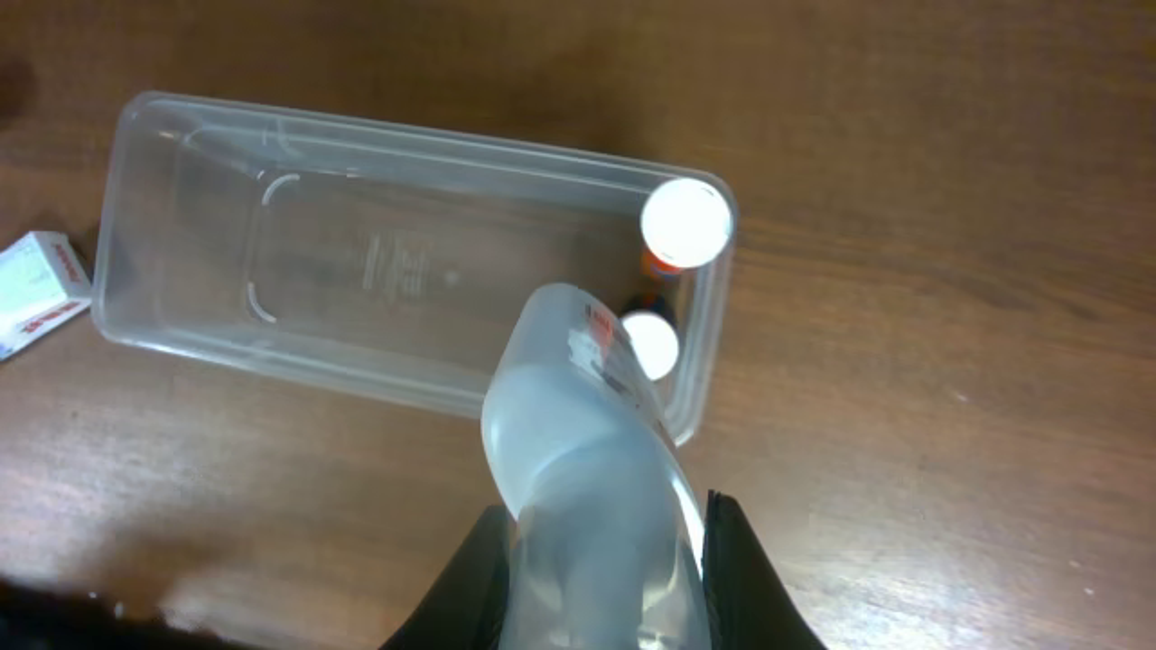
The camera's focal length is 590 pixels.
Imagine someone sliding the container @ (331, 250) over to the white cap @ (689, 222). Right or left, in the image?
A) left B) right

B

Toward the white cap @ (689, 222) in the image: is the large white bottle moved up or down?
A) down B) up

B

To place the large white bottle at the container @ (331, 250), which direction across the image would it travel, left or right?
A) left B) right

A

Is the white cap @ (689, 222) too wide for gripper fingers that max out at 6.9 centimeters?
A) No B) Yes

A

To get the container @ (331, 250) to the large white bottle, which way does it have to go in the frame: down or up?
A) down B) up

A

